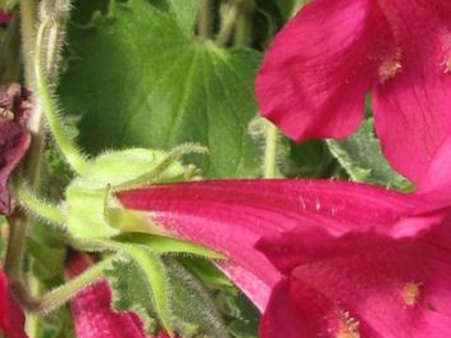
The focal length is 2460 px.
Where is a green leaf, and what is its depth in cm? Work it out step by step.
Location: (163, 87)
Edge pixels: (73, 51), (256, 147)
Apparent size = √((256 - 73)² + (147 - 51)²) = 207 px
Physical size ≈ 3.6 cm
Distance = focal length · physical size / apparent size = 2460 · 3.6 / 207 = 42.8 cm
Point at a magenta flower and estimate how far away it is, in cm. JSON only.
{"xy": [365, 284], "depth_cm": 34.4}
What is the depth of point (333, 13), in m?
0.334
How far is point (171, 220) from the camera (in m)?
0.354
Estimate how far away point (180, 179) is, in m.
0.363
